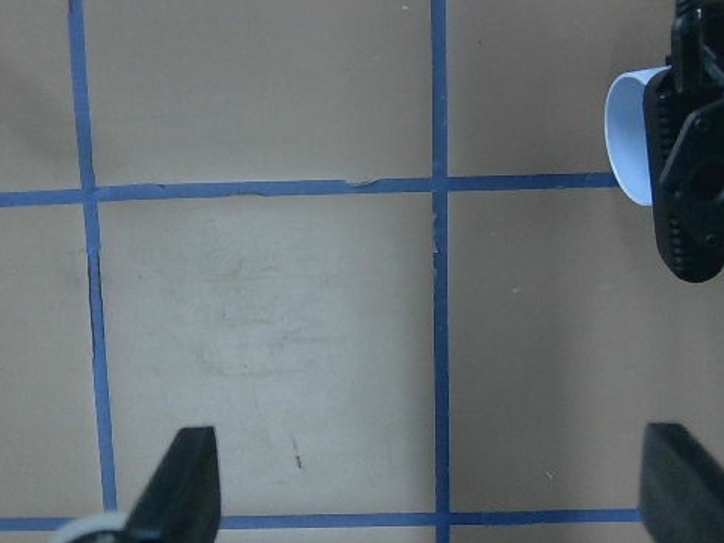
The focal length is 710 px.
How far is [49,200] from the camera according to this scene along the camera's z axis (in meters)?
0.488

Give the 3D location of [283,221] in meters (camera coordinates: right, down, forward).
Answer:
(-0.053, -0.034, 0.483)

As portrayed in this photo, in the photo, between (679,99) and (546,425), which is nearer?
(679,99)

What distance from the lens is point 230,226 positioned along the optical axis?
48.5cm

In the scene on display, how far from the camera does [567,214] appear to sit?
47.4 centimetres

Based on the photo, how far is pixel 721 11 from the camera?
0.317 metres

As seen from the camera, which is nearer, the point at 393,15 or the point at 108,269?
the point at 393,15

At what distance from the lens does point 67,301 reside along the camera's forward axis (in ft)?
1.630

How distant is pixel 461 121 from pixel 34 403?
1.175 ft

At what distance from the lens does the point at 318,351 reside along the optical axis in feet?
1.620

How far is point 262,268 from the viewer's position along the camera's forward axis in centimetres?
48.8

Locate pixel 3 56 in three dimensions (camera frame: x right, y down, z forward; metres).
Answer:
(-0.240, -0.144, 0.477)

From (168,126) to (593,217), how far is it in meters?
0.292

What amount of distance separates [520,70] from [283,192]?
17.7 centimetres

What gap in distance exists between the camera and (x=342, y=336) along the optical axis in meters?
0.492

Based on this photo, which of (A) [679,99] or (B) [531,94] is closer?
(A) [679,99]

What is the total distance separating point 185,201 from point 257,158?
0.058 meters

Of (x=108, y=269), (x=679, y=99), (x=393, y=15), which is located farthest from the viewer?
(x=108, y=269)

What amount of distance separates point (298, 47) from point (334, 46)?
0.024 m

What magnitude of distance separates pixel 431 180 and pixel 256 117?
0.410 feet

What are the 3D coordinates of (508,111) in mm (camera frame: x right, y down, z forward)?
(97, -106, 467)

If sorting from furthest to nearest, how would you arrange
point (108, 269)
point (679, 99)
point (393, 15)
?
point (108, 269) > point (393, 15) > point (679, 99)

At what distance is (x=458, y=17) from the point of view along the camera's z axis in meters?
0.461
